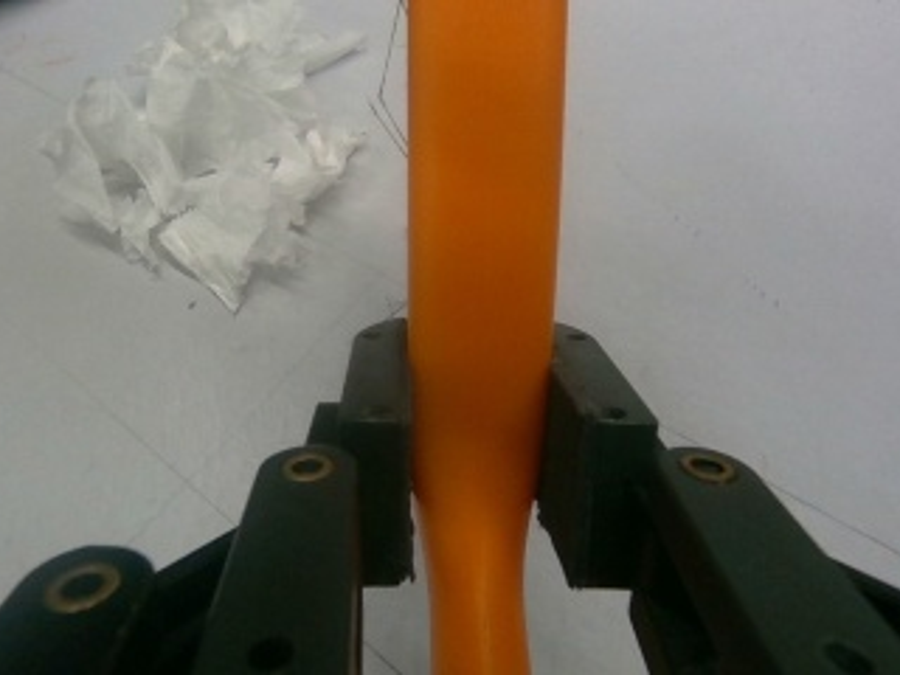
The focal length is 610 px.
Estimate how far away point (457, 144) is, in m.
0.082
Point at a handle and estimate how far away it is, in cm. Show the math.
Position in the image: (482, 282)
Edges: (409, 337), (552, 337)
Size in the image = 552 − 409 = 143 px
True size ≈ 2.1 cm
Distance from the camera = focal length × true size / size in the image = 610 × 2.1 / 143 = 9.0 cm
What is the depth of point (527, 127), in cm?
8.1
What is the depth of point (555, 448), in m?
0.086
